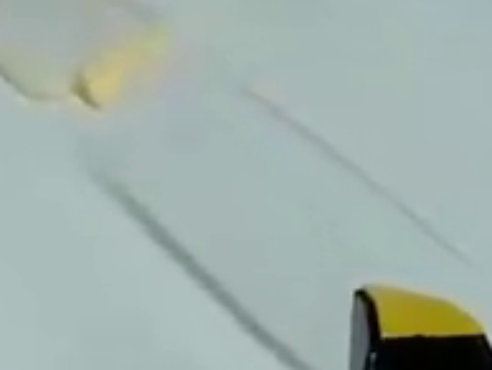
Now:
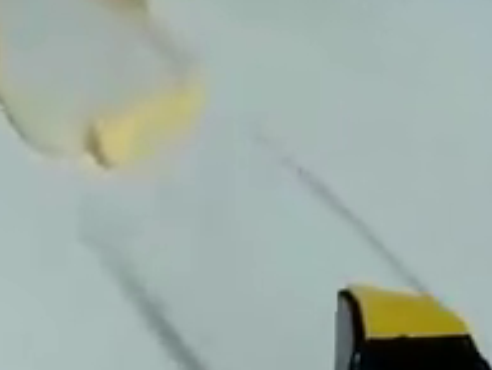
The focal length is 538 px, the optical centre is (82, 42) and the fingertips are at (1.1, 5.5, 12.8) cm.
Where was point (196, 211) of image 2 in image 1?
[179, 139]
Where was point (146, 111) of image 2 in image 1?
[124, 60]
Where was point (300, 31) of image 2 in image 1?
out of view
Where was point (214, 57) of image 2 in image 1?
[182, 9]
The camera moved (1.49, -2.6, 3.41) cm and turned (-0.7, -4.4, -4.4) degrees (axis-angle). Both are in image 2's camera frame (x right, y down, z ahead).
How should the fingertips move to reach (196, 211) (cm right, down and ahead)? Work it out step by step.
Same point in image 1: (179, 139)
Lens distortion: too large to triangulate
Depth by eye ~ 23.1 cm
Right of the camera ~ 5.2 cm
Down from the camera ~ 7.7 cm
From the fingertips = (right, down, depth) - fingertips = (5.2, 7.7, 23.1) - (1.1, 5.5, 12.8) = (4.1, 2.2, 10.3) cm
Between the fingers? no
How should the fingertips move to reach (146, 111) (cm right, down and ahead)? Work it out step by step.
Same point in image 1: (124, 60)
Lens distortion: small
With the camera's turn undone = (124, 60) rotated by (0.7, 4.4, 4.4) degrees = (165, 58)
Disparity in y = 58 - 111 = -53 px
Pixels from centre = 58 - 42 = 16 px
Depth = (focal length * move down - pixels from centre * move ahead) / disparity = (538 * (-2.6) - 16 * 3.41) / (-53) = (-1398.8 - 54.56) / (-53) = -1453.36 / (-53) = 27.4 cm
Right of the camera = (x - centre x) * depth / focal length = (146 - 82) * 27.4 / 538 = 3.3 cm
Down from the camera = (y - centre y) * depth / focal length = (111 - 42) * 27.4 / 538 = 3.5 cm
From the fingertips = (right, down, depth) - fingertips = (3.3, 3.5, 27.4) - (1.1, 5.5, 12.8) = (2.2, -2.0, 14.6) cm
Between the fingers? no
